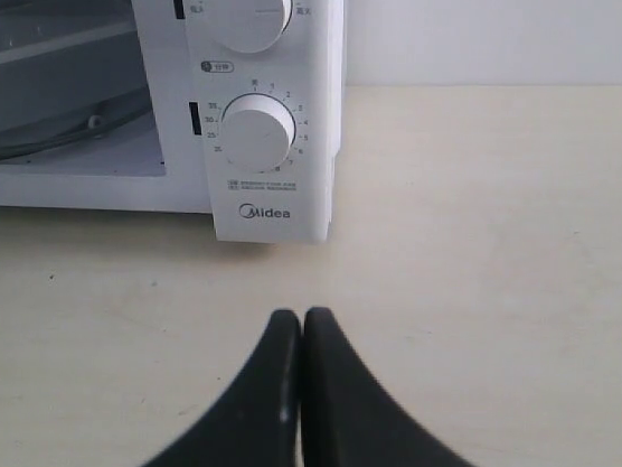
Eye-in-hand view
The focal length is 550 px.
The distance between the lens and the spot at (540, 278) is 386 millimeters.
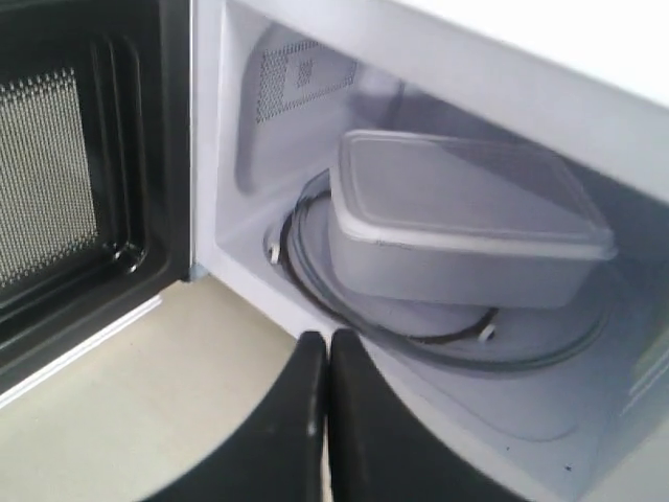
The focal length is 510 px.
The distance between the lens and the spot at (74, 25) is 249 millimeters.
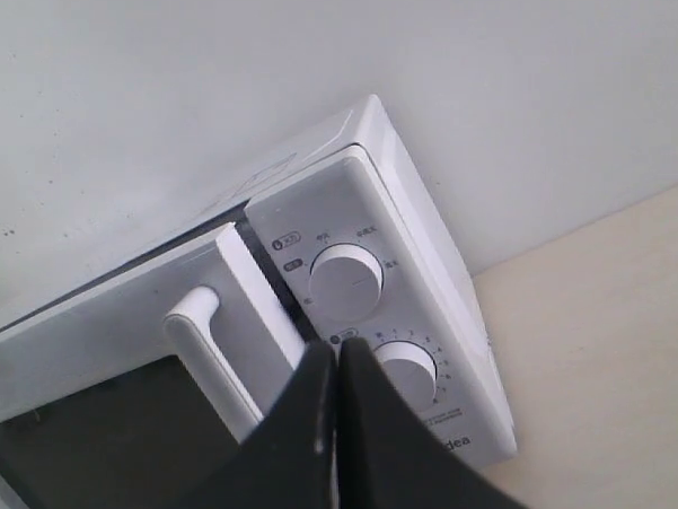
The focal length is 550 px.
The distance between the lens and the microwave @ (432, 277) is 364 millimeters.
